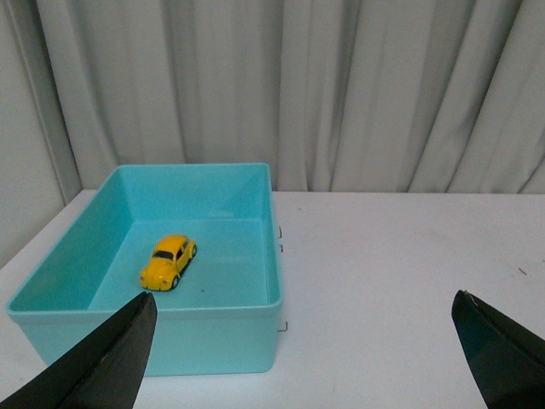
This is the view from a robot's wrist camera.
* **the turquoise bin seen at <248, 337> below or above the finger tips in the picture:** below
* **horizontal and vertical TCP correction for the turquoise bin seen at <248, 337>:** left: 0.9 in; down: 7.5 in
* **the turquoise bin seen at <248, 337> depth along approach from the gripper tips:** 6.2 in
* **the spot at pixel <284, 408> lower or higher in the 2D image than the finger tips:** lower
